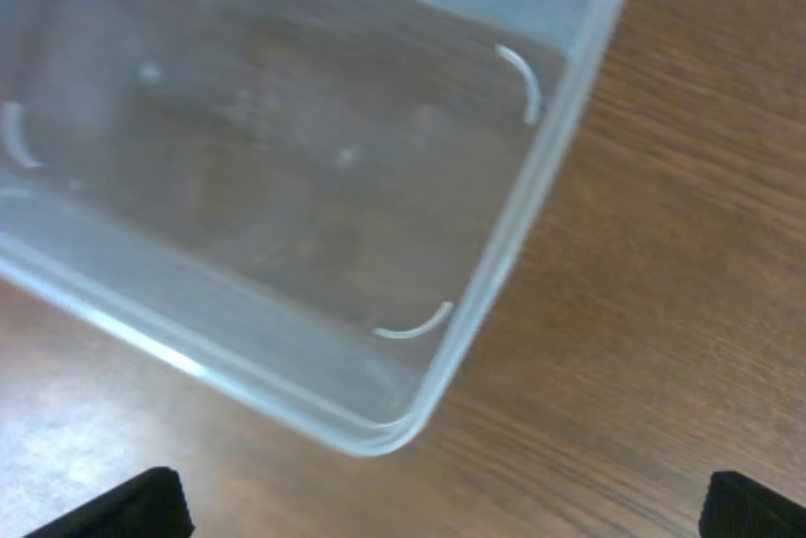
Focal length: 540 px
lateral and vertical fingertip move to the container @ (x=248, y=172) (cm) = 9.9 left and 1.4 up
